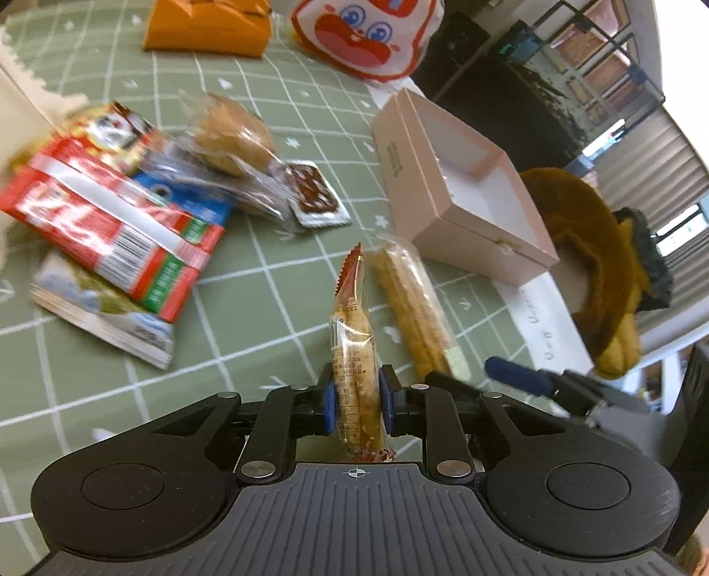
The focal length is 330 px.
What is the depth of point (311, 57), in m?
0.391
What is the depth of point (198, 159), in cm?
17.9
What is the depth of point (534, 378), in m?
0.209
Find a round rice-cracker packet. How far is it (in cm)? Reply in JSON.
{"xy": [352, 351], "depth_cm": 13.1}
